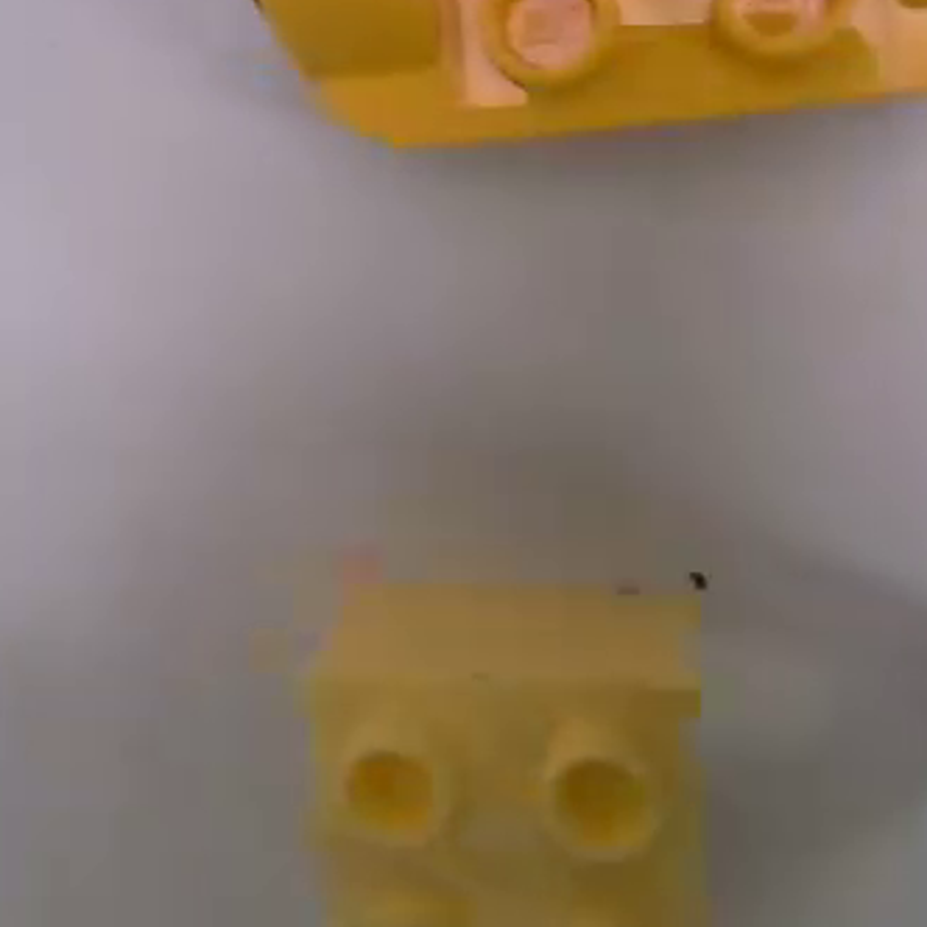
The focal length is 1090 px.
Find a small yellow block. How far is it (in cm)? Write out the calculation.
Location: (498, 749)
Endpoints: (316, 783), (702, 783)
Span in pixels = 702 - 316 = 386 px
Physical span ~ 3.1 cm
Distance = focal length * physical span / span in pixels = 1090 * 3.1 / 386 = 8.8 cm
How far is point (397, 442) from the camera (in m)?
0.106
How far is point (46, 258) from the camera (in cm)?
10.9
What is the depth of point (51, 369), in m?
0.111
